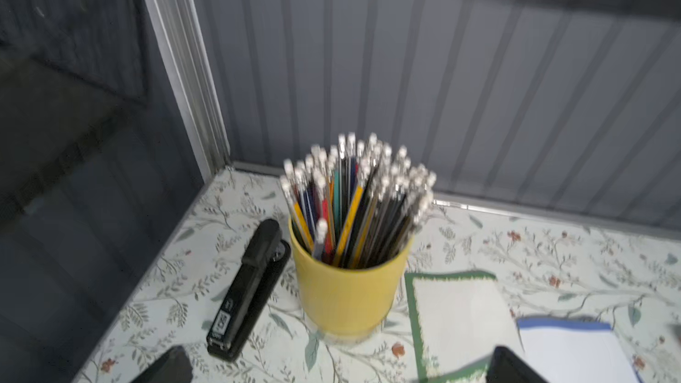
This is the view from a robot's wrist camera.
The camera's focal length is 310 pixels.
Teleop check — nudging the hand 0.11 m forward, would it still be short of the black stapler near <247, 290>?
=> Yes.
